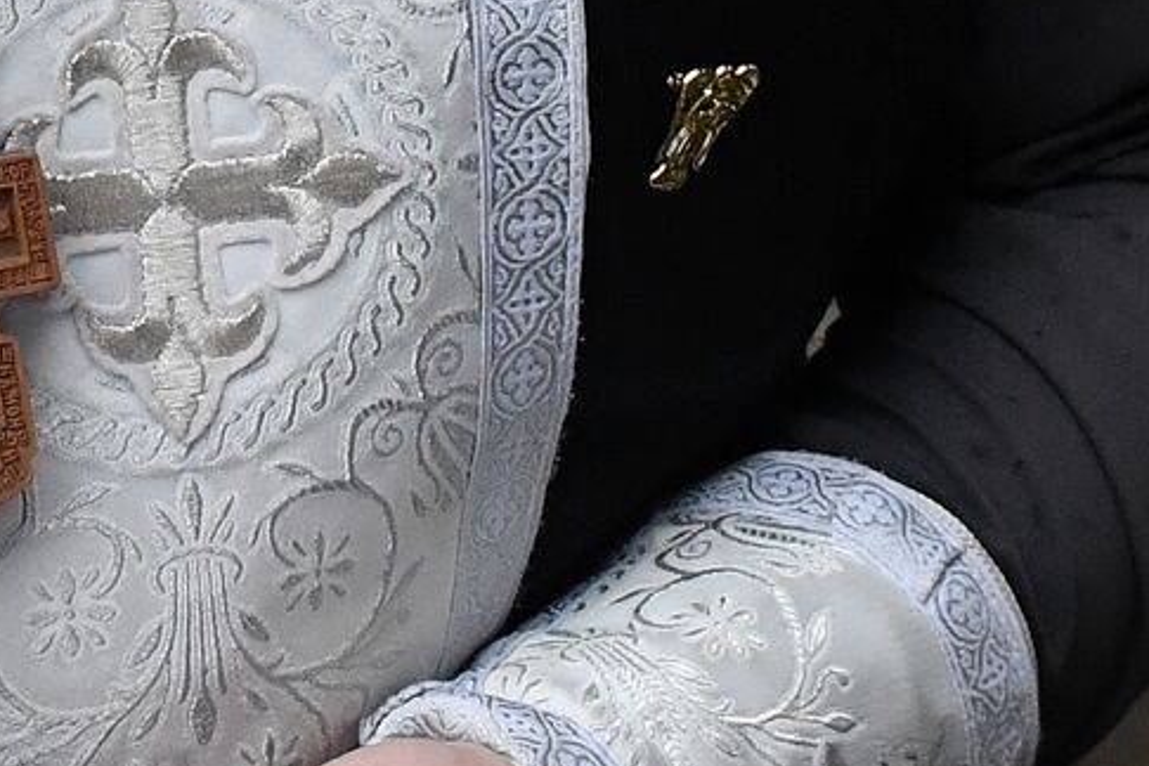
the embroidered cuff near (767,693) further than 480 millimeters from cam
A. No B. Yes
B
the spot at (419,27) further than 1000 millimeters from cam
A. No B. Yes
A
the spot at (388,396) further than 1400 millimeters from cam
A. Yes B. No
B
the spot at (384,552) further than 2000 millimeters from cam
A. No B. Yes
A
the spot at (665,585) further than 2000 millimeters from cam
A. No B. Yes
A
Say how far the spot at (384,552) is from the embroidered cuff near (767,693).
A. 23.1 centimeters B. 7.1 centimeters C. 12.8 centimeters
B
